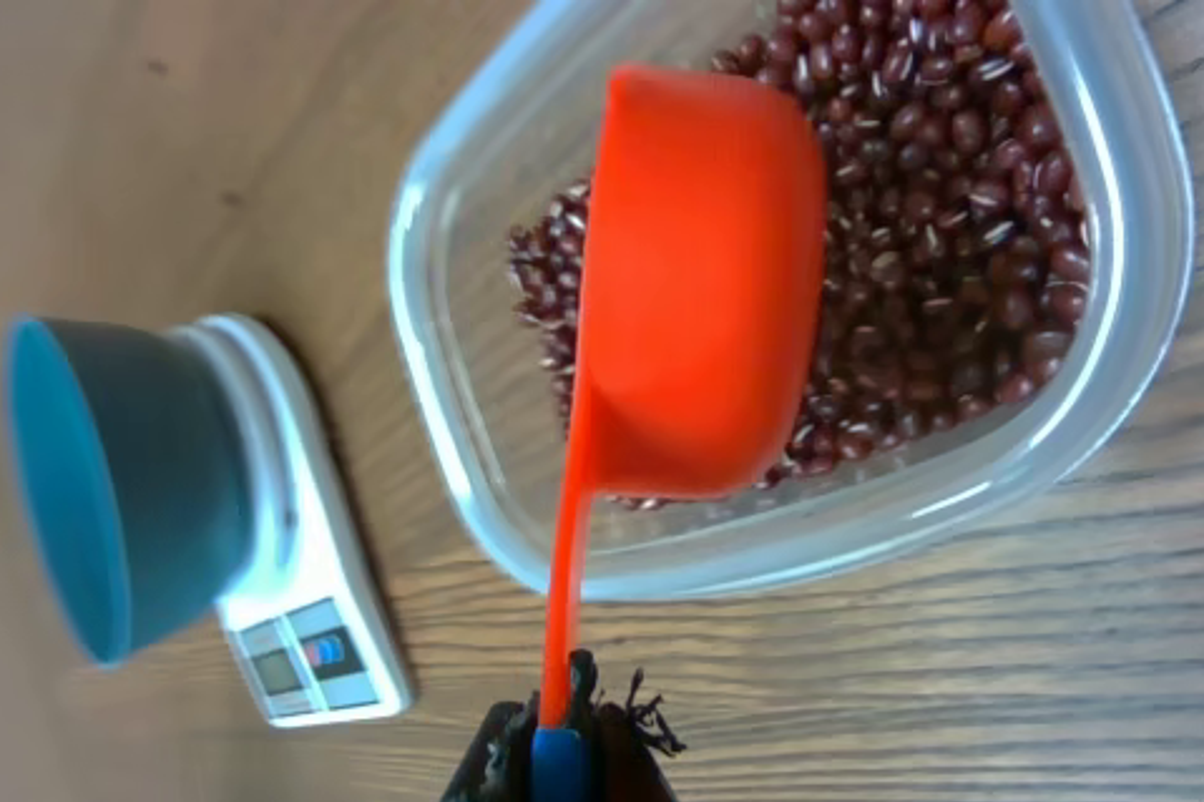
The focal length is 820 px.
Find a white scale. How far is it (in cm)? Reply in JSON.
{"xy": [297, 604], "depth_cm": 40.8}
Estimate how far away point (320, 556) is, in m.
0.380
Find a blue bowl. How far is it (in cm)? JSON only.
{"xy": [124, 438], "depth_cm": 32.6}
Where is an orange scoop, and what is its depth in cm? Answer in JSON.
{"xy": [705, 230], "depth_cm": 9.5}
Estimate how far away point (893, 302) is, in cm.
16.2
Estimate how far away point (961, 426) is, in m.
0.150
